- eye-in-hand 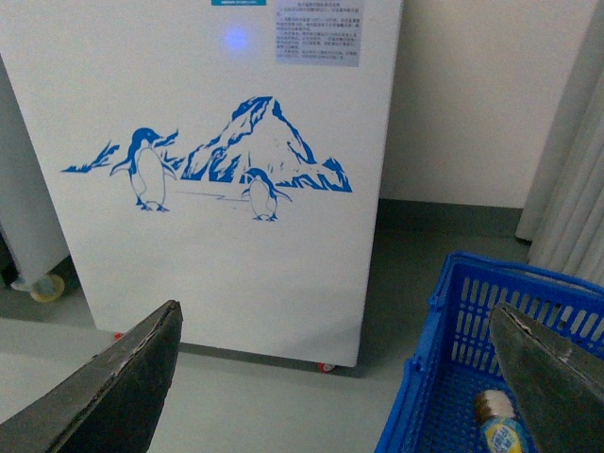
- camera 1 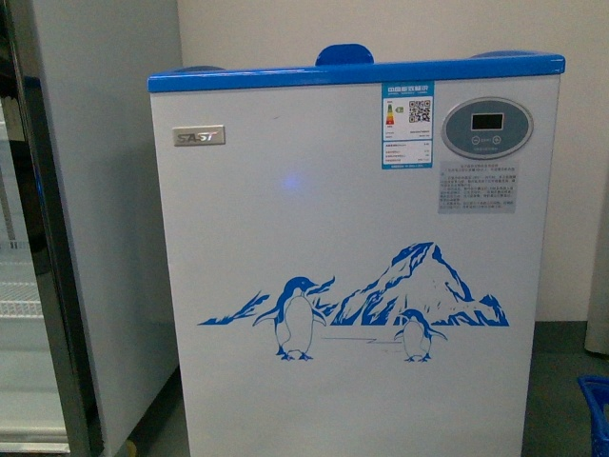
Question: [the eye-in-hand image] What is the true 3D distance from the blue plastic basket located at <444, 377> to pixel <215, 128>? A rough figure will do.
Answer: 566 millimetres

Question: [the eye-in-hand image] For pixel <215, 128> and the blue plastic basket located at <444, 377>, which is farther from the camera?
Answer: the blue plastic basket located at <444, 377>

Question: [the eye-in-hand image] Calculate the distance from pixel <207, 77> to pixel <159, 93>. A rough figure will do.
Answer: 73 millimetres

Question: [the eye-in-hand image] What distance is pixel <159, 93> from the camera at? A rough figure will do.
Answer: 498 millimetres

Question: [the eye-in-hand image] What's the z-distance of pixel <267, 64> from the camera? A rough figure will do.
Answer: 459 millimetres

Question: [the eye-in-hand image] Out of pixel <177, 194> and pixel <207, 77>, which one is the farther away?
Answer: pixel <177, 194>

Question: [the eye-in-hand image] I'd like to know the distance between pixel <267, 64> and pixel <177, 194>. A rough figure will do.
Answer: 235 millimetres

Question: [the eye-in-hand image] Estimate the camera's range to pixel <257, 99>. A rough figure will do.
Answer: 481 millimetres

